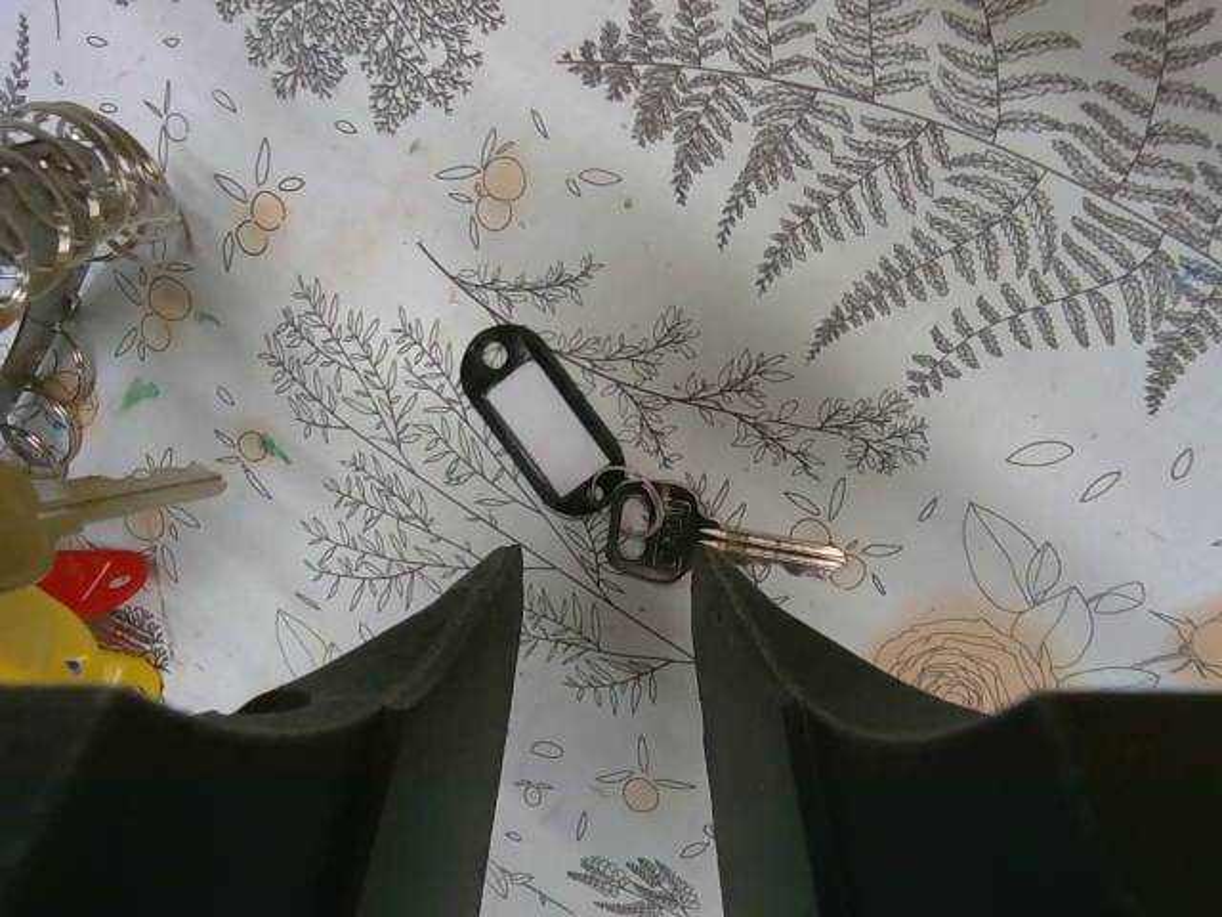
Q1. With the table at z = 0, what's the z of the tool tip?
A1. Approx. 2.6 cm

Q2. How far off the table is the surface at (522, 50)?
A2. Approx. 0.0 cm

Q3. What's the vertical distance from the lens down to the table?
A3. Approx. 16.6 cm

